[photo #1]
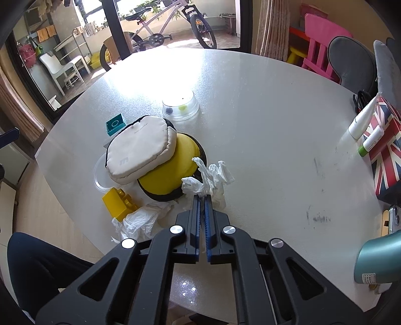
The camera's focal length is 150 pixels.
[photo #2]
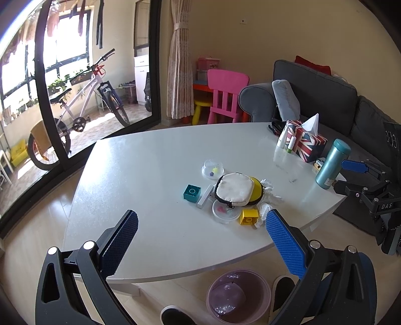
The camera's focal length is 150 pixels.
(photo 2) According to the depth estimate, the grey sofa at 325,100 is 0.84 metres from the camera.
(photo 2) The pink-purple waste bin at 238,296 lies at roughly 0.48 metres from the camera.
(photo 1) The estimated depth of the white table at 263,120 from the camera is 0.21 metres.
